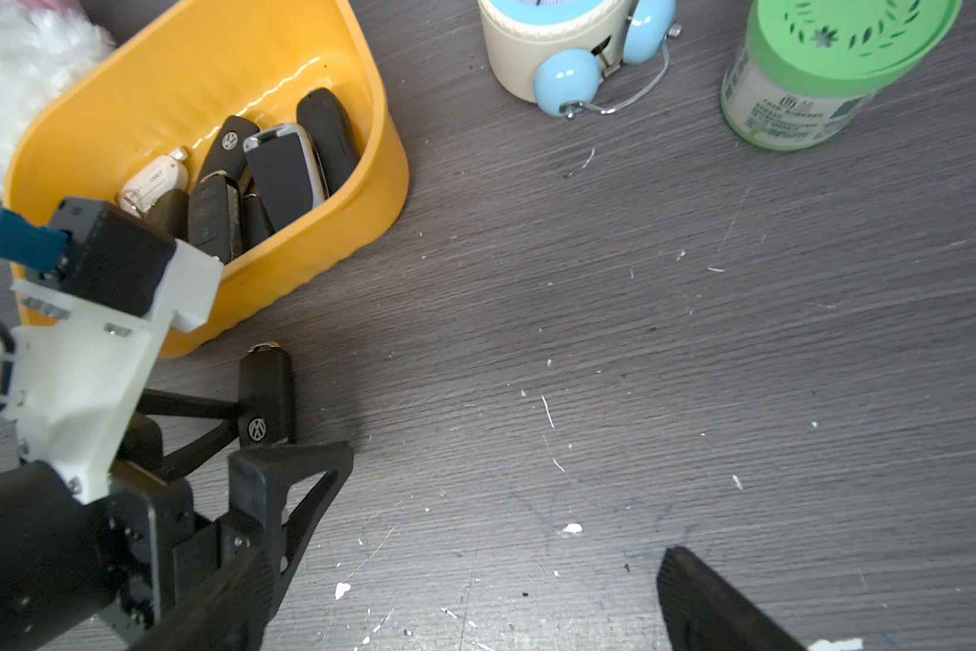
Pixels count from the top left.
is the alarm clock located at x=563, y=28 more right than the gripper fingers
yes

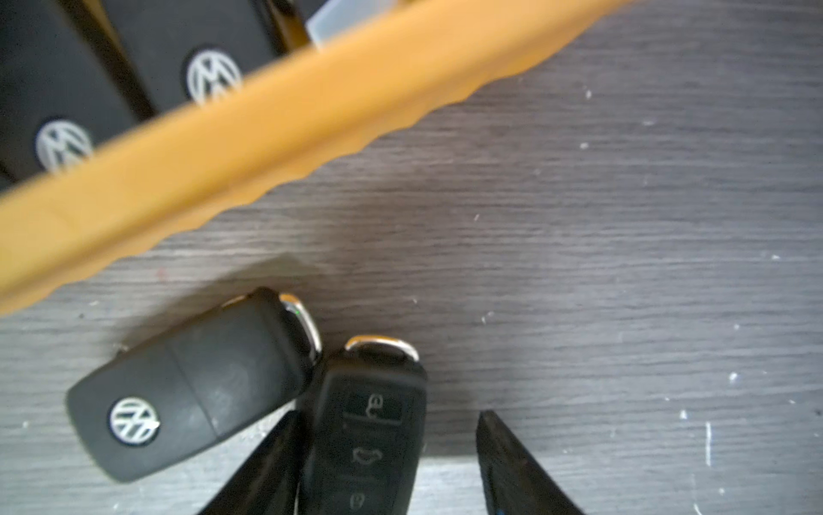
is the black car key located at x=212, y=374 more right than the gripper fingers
no

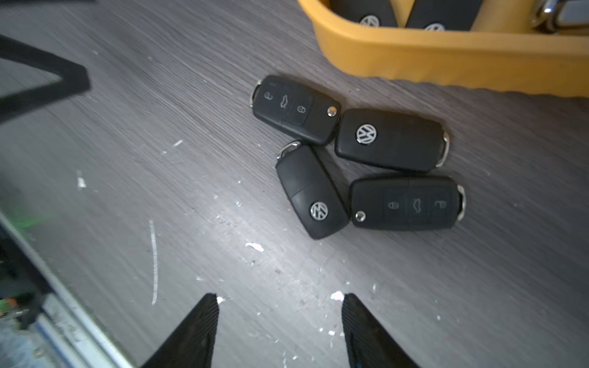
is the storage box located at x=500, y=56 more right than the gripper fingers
yes

